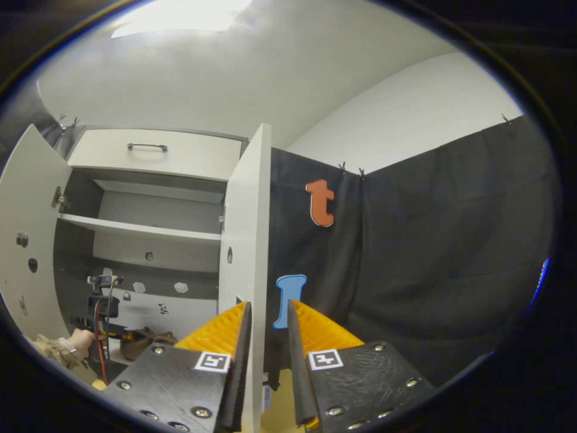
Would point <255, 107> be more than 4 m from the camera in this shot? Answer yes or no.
No
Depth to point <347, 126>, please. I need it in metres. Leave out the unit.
1.78
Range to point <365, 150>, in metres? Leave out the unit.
1.48
